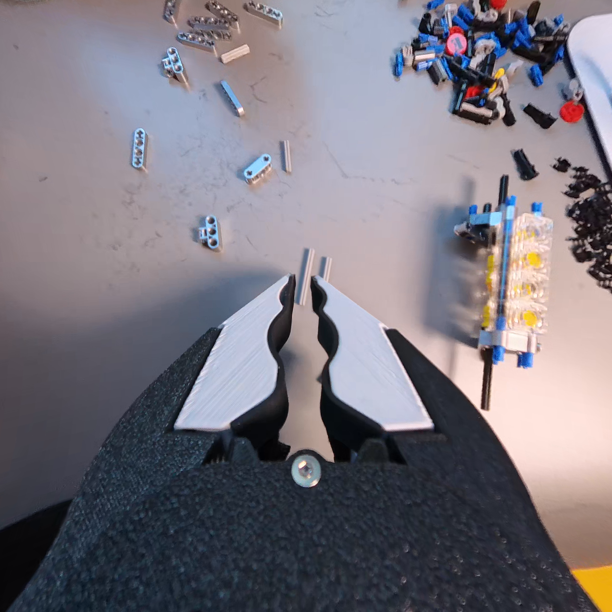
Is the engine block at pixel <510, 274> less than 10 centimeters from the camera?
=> nope
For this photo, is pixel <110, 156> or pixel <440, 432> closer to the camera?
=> pixel <440, 432>
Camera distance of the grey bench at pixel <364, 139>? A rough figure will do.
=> 19 centimeters
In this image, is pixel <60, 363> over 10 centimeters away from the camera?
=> yep
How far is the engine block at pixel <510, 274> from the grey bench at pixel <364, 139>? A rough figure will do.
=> 14 centimeters
